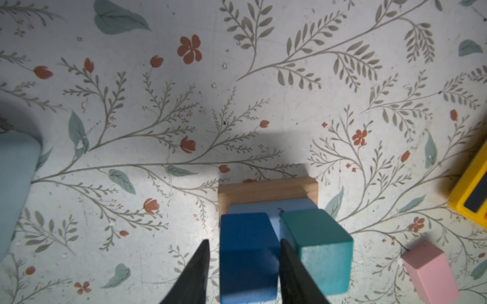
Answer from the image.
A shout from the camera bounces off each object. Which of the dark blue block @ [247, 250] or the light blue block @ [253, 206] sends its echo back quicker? the dark blue block
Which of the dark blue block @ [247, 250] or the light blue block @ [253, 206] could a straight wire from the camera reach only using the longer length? the light blue block
